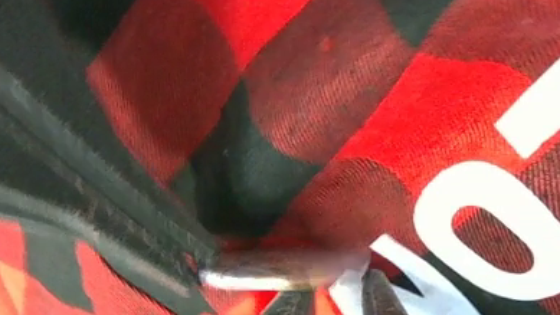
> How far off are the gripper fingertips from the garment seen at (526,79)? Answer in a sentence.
The separation between the fingertips and the garment seen at (526,79) measures 7.1 centimeters.
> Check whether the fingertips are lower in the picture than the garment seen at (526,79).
Yes.
